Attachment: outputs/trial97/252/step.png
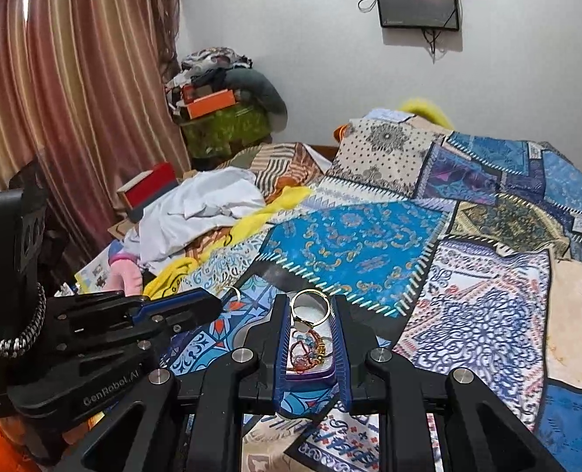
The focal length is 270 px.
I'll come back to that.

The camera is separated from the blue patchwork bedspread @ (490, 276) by 25.5 cm.
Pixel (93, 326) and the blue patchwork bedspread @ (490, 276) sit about 38.5 cm from each other.
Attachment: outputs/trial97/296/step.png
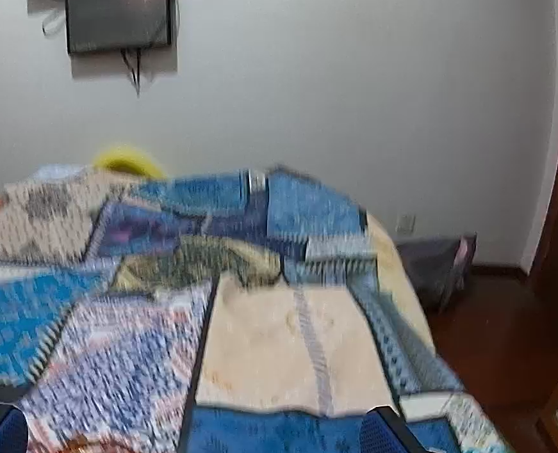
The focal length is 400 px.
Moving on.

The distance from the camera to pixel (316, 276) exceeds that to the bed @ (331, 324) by 23.9 cm.
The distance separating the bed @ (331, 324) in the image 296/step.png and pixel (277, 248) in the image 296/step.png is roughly 31.1 cm.
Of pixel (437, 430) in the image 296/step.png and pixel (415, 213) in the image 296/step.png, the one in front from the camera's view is pixel (437, 430) in the image 296/step.png.
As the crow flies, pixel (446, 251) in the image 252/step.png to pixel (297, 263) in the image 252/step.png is 19.5 cm.
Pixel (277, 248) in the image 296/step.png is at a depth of 69.7 cm.
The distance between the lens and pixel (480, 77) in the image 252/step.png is 91.3 cm.
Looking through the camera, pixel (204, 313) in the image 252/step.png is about 16.4 cm away.
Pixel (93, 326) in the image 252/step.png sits 13.4 cm from the camera.
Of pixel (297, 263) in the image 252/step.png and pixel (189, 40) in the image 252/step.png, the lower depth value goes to pixel (297, 263) in the image 252/step.png.
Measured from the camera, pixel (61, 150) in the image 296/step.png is 144.7 cm away.
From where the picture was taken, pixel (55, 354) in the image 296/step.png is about 33.1 cm away.
